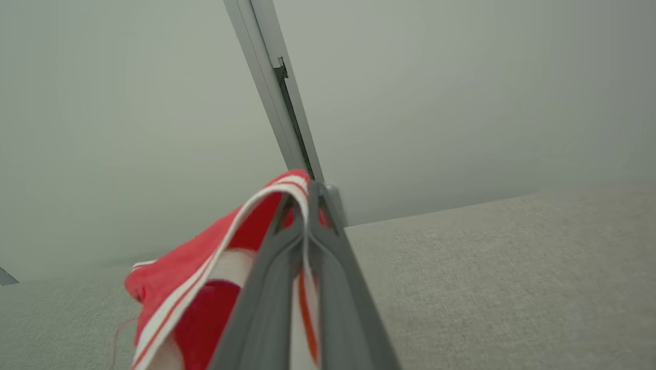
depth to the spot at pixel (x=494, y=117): 50 centimeters
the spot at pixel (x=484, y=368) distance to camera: 19 centimeters
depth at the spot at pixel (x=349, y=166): 57 centimeters
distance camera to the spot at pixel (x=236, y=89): 48 centimeters
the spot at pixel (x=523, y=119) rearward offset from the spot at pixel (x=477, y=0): 10 centimeters
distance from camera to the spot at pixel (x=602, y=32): 42 centimeters
